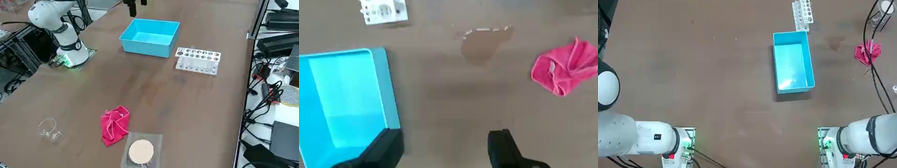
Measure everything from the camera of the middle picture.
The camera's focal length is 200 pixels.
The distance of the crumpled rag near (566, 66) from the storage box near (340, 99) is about 64.6 cm.
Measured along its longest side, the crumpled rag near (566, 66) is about 17.0 cm.
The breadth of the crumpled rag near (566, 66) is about 12.0 cm.
